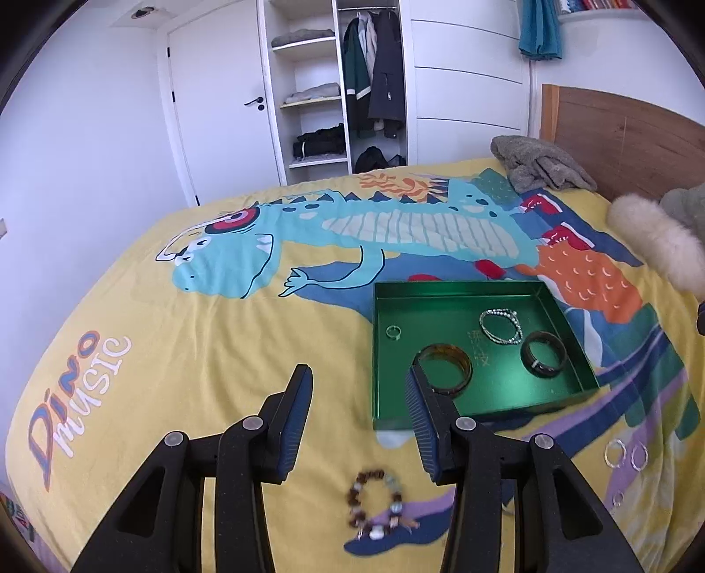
(1) Depth reading at point (200, 113)?
[A] 269.3 centimeters
[B] 150.8 centimeters
Solution: [B]
(2) Calculate the distance from the grey cloth at (537, 162) to point (393, 160).
[A] 71.0 centimeters
[B] 113.1 centimeters
Solution: [B]
(3) How far off is the yellow dinosaur blanket at (176, 352) from whoever took this picture?
[A] 142.2 centimeters
[B] 72.3 centimeters
[C] 36.8 centimeters
[D] 18.7 centimeters
Solution: [C]
(4) Along the viewing direction, how far away is point (279, 339)?
[A] 15.2 centimeters
[B] 38.1 centimeters
[C] 24.0 centimeters
[D] 60.4 centimeters
Solution: [B]
